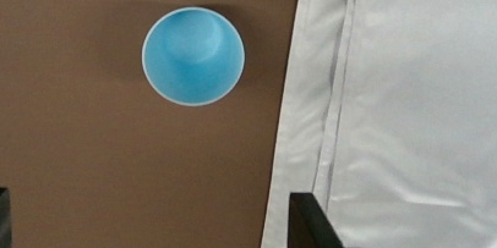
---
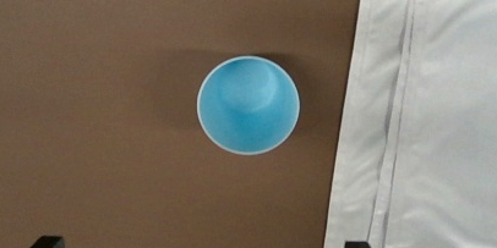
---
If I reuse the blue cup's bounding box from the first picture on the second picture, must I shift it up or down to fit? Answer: down
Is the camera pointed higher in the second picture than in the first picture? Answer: yes
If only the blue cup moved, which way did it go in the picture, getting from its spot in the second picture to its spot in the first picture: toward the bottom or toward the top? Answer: toward the top
